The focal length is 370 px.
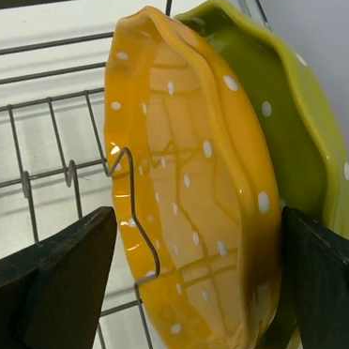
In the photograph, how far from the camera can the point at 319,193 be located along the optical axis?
0.429 ft

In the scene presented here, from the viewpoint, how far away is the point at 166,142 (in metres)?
0.19

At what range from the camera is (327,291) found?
0.305 ft

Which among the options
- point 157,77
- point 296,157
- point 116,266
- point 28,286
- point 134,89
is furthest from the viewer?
point 116,266

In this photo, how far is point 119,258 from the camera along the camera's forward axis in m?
0.29

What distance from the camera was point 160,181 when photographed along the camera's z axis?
204 millimetres

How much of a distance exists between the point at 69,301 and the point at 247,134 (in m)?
0.07

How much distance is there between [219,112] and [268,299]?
6.9 centimetres

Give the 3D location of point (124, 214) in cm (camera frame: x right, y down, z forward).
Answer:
(-3.3, 2.6, 24.7)

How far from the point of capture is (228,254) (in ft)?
0.52

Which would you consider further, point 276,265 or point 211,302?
point 211,302

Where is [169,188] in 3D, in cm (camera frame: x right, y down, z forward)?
(-0.2, 0.7, 19.6)

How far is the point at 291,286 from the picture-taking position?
0.13 meters

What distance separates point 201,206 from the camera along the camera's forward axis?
169mm

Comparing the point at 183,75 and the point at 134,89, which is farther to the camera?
the point at 134,89

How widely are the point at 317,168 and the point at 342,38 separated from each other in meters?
0.25

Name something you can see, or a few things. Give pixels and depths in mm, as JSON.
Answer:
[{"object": "orange plate", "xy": [190, 193], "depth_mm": 178}, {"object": "green plate", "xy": [302, 128], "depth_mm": 134}]

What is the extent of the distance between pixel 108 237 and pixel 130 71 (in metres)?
0.10
